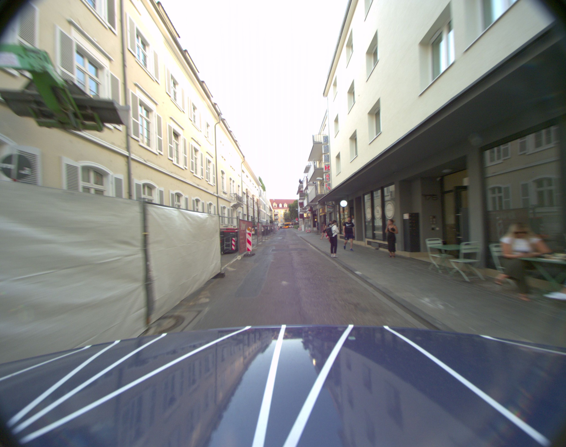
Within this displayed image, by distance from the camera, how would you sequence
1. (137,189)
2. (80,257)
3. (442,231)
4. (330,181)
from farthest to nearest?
(330,181) > (137,189) > (442,231) > (80,257)

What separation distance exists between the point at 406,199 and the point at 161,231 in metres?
8.61

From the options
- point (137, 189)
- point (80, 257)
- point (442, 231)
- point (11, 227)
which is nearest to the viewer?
point (11, 227)

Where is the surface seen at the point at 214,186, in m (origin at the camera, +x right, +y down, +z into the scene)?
(-6.87, -3.84, 19.62)

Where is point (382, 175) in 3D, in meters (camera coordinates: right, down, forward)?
(4.06, -2.08, 8.17)

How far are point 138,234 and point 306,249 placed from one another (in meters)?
11.7

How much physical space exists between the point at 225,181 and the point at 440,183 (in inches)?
822

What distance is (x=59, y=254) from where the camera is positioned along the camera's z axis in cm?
176

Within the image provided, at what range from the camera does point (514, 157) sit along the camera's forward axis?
4738mm

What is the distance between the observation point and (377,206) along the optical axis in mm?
11941

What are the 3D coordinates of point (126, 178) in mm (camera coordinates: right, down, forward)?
(-6908, -2078, 8692)

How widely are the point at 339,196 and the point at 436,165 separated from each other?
8301 millimetres

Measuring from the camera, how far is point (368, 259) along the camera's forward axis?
28.3 feet

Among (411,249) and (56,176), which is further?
(411,249)

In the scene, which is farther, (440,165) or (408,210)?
(408,210)

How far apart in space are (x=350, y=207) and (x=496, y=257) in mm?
10881

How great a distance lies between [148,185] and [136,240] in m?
9.14

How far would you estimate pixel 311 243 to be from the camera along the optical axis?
681 inches

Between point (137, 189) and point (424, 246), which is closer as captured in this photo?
point (424, 246)

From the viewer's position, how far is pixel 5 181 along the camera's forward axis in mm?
4479

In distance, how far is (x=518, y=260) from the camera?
3.64 m

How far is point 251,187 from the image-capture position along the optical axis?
4365cm

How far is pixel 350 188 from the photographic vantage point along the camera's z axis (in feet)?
36.7
